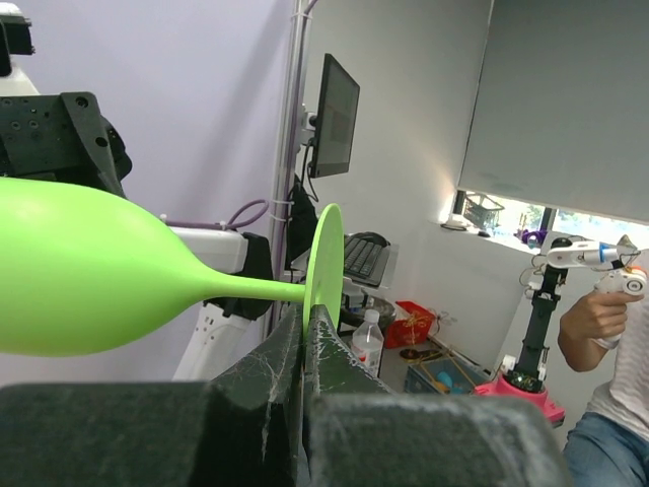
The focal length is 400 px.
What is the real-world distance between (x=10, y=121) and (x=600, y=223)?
10.107 feet

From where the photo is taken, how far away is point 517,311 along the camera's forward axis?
273.2 cm

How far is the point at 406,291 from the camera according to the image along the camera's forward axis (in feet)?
11.165

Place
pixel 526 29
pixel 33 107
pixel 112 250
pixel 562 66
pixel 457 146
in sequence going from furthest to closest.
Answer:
1. pixel 457 146
2. pixel 526 29
3. pixel 562 66
4. pixel 33 107
5. pixel 112 250

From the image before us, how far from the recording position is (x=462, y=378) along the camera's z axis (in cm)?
269.9

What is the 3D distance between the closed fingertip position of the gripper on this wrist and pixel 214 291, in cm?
4.4

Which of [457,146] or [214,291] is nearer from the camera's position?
[214,291]

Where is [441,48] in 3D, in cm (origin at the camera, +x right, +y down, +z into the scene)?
(80.3, -142.5, 280.6)

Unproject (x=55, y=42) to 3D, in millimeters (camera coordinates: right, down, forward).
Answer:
(-420, -313, 596)

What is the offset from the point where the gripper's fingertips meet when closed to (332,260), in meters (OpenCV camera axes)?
(0.009, -0.019, 0.029)

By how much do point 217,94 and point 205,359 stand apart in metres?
0.483

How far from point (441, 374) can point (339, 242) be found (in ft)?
9.121

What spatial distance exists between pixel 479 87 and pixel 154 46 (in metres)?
2.995

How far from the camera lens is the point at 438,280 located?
336.0 cm

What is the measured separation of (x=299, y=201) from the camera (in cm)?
84.9

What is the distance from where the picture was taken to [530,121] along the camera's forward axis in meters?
2.764

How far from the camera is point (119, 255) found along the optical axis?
15.3 centimetres

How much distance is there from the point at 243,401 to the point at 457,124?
11.078 ft

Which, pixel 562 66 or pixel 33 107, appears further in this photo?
pixel 562 66

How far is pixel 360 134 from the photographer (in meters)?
2.653

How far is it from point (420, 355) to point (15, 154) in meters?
3.092

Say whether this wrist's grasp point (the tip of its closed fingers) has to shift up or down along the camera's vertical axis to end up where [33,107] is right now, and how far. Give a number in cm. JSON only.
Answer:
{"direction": "up", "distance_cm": 12.0}

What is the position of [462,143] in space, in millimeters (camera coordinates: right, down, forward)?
(1089, -844, 3212)

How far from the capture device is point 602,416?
1.006m

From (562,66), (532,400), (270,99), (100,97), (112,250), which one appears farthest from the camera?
(562,66)

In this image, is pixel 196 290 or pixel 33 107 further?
pixel 33 107

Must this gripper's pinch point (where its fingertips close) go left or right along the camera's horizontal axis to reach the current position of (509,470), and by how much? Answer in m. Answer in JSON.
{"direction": "right", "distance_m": 0.022}
